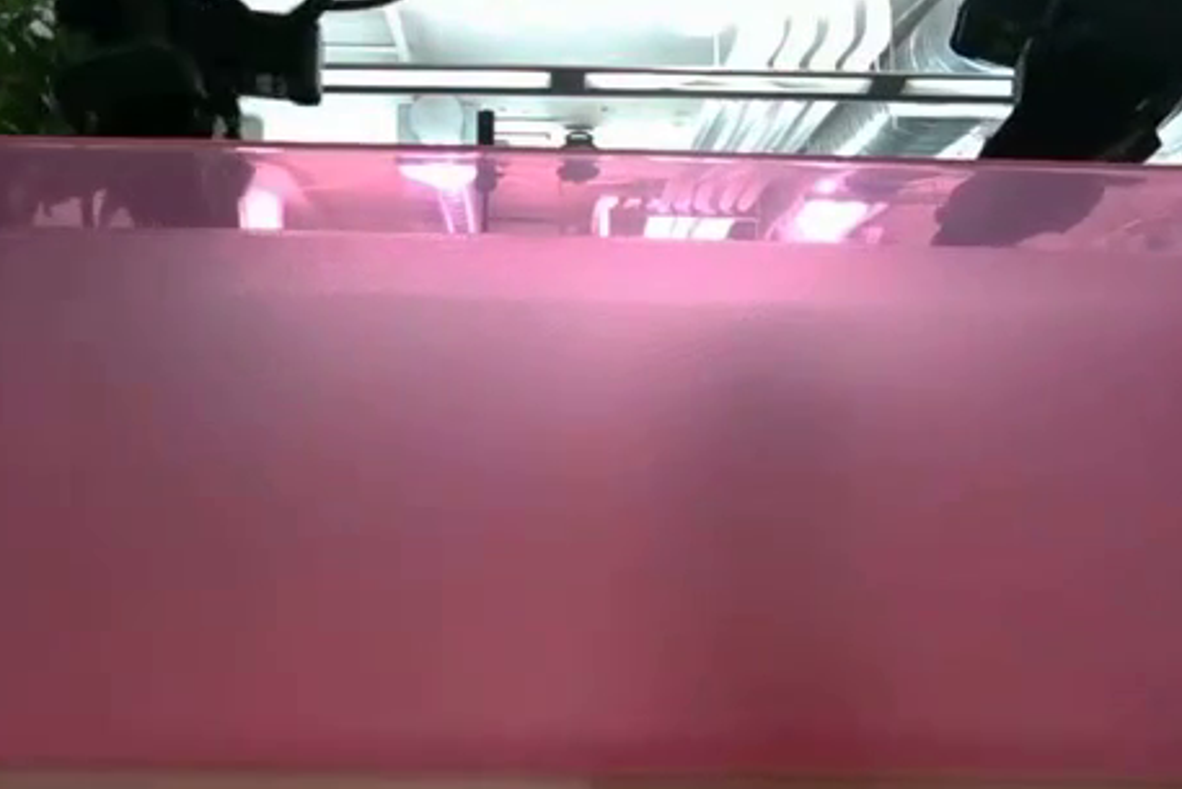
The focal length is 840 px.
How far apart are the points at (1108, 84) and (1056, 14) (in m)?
0.035
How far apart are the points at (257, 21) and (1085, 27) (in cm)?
37.7
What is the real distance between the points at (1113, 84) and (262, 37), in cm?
36.8
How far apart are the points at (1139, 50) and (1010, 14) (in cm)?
9.3
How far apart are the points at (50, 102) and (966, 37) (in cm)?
42.4
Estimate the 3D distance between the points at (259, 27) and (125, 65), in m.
0.091
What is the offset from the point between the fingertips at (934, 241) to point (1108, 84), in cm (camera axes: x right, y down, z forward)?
3.4, -5.0, -7.2
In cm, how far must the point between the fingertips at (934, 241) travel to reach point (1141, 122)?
9.5
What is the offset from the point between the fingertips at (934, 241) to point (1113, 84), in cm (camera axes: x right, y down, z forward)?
3.6, -5.0, -7.3
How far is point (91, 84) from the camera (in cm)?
32.6
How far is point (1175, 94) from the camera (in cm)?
31.5
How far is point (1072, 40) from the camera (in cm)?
37.6
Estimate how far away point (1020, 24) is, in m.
0.397
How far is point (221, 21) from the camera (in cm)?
39.7
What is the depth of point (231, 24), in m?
0.398
